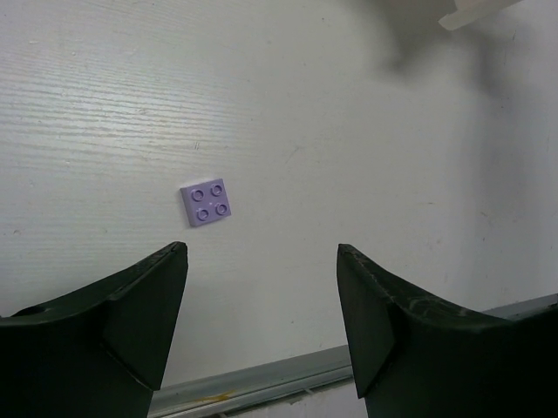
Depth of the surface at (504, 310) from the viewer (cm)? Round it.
52
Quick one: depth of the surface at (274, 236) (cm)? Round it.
32
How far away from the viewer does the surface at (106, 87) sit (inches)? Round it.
10
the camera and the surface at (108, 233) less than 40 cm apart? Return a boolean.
True
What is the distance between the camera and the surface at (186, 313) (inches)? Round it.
11
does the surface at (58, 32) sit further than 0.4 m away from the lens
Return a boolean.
False
